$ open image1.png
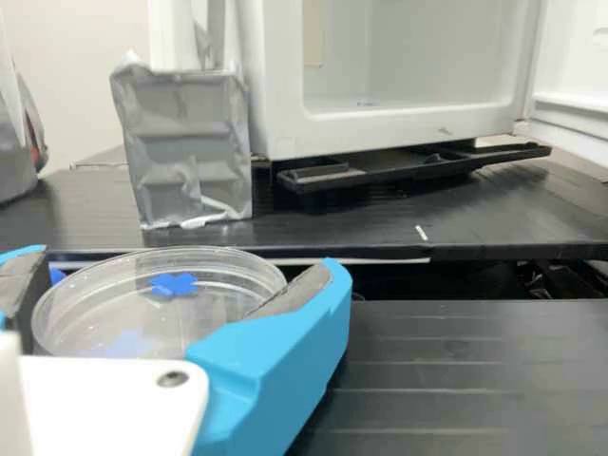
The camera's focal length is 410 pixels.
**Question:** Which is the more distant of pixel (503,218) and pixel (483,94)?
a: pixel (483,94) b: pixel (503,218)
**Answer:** a

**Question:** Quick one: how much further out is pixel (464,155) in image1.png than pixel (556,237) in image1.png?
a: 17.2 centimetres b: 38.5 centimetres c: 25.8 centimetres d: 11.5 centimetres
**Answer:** a

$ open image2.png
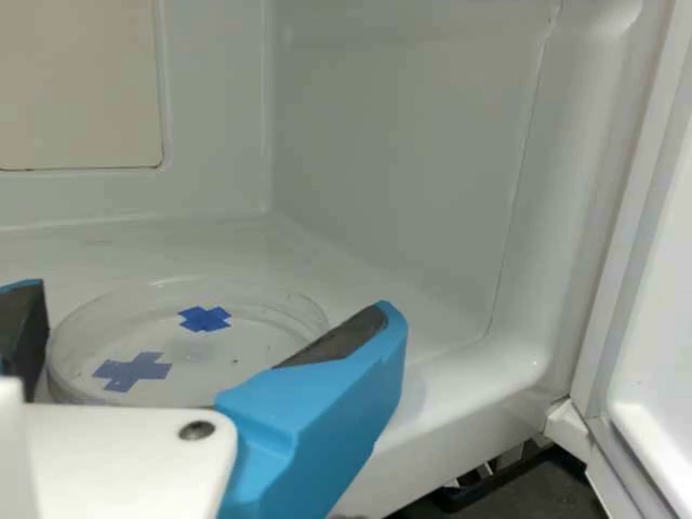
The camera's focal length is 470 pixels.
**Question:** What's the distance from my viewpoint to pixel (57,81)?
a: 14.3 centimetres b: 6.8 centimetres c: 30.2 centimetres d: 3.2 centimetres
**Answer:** c

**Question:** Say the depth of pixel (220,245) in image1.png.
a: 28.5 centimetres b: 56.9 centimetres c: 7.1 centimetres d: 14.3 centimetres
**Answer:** a

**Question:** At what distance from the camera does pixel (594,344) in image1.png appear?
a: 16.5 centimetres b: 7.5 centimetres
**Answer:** a

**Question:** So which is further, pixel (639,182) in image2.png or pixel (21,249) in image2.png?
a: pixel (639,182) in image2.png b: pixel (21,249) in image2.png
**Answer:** b

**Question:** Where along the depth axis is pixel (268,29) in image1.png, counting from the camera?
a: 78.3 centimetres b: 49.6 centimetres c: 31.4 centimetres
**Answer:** c

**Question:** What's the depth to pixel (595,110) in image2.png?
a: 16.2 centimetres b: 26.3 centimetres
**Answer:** a

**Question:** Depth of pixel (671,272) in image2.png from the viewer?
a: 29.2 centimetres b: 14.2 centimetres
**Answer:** b

